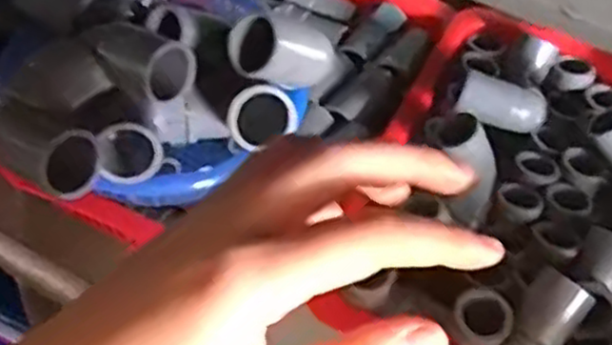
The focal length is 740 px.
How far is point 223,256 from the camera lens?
211 millimetres

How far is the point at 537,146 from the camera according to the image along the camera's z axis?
473 millimetres

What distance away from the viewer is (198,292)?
21.0cm

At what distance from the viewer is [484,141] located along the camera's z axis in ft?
1.428

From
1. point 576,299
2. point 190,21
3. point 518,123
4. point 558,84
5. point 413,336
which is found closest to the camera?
point 413,336

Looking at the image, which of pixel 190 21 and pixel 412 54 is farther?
pixel 412 54

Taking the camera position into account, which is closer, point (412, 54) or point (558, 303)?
point (558, 303)

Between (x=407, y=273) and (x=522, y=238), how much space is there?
79 mm

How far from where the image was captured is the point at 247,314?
210 millimetres

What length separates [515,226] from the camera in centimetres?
43.6

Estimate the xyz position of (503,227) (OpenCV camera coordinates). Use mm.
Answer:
(116, 32, 437)

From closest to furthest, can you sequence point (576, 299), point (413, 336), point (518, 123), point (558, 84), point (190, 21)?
point (413, 336), point (576, 299), point (190, 21), point (518, 123), point (558, 84)

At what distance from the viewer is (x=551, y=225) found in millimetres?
432

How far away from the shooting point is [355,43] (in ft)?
1.703

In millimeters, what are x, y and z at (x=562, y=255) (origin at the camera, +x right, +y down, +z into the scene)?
(144, 47, 419)

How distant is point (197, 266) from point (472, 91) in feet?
0.908

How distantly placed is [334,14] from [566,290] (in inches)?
10.69

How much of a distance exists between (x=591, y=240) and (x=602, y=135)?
0.065m

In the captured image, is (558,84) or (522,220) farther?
(558,84)

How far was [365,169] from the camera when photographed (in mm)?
239

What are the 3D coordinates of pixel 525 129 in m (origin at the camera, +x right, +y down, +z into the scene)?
(0.136, -0.027, 0.459)

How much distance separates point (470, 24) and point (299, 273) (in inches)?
14.31

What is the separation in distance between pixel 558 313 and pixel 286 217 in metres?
0.197
